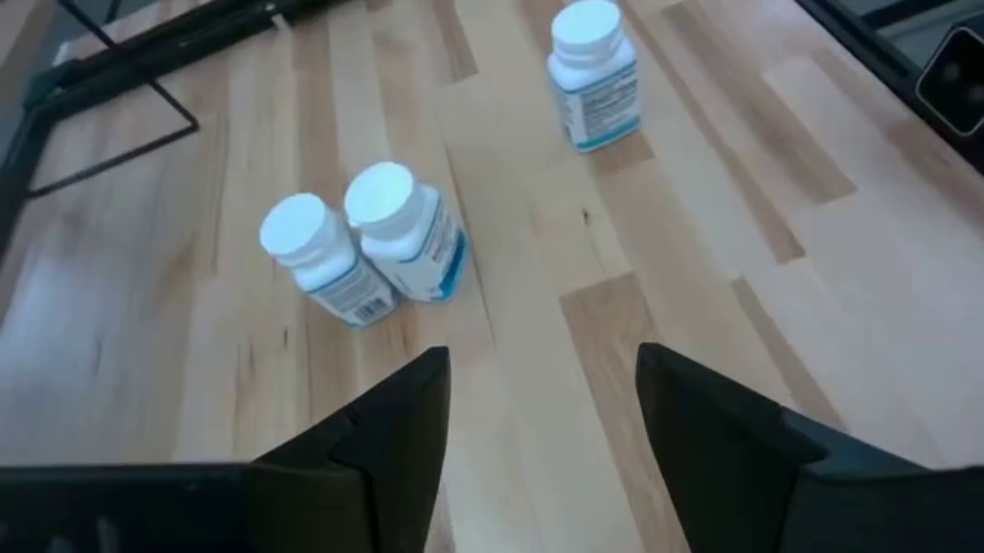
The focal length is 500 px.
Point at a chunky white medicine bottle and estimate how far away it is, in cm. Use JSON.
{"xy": [415, 243], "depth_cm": 26.6}
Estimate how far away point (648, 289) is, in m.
0.280
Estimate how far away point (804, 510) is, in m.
0.056
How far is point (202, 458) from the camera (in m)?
0.306
